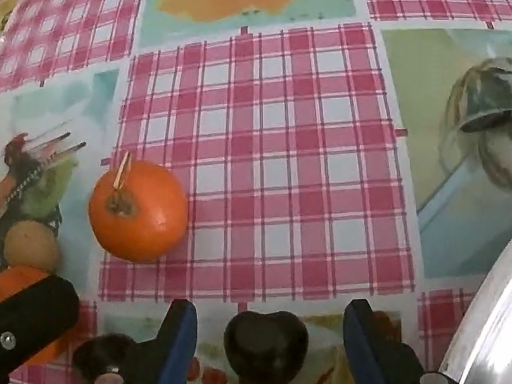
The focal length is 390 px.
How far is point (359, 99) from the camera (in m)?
0.15
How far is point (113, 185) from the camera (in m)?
0.12
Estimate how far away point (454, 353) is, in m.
0.09
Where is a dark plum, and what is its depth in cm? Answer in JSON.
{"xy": [267, 348], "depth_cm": 11.2}
